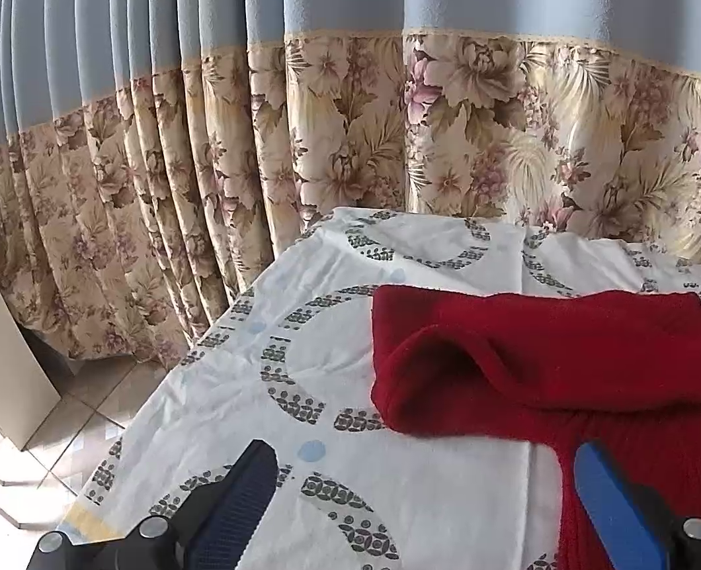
[request] How far from the camera would you say point (x=361, y=169) is? Use cm.
[reply] 72.7 cm or so.
[request] is point (x=399, y=563) further away than 10 cm from cam
[reply] yes
[request] What's the depth to point (x=399, y=549)? Use cm.
[reply] That's 17.6 cm.
[request] Estimate the camera's range to point (x=369, y=498). Use cm.
[reply] That's 20.5 cm.
